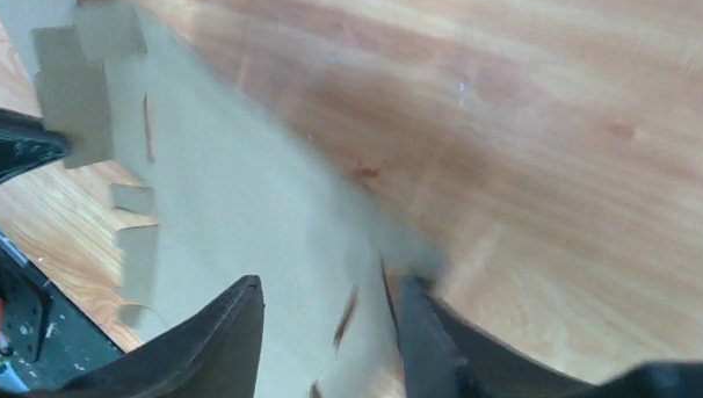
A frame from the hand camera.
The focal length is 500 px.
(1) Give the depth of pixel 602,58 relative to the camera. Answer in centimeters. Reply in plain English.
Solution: The depth of pixel 602,58 is 18.7 centimeters.
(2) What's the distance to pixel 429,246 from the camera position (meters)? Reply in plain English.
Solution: Relative to the camera, pixel 429,246 sits at a depth of 0.227 meters.
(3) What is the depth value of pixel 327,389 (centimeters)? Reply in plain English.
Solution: The distance between the lens and pixel 327,389 is 26.4 centimeters.
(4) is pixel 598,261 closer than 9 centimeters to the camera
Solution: nope
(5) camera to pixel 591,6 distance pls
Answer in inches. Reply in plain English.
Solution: Pixel 591,6 lies at roughly 7.4 inches from the camera.
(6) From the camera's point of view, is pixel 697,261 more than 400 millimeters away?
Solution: nope
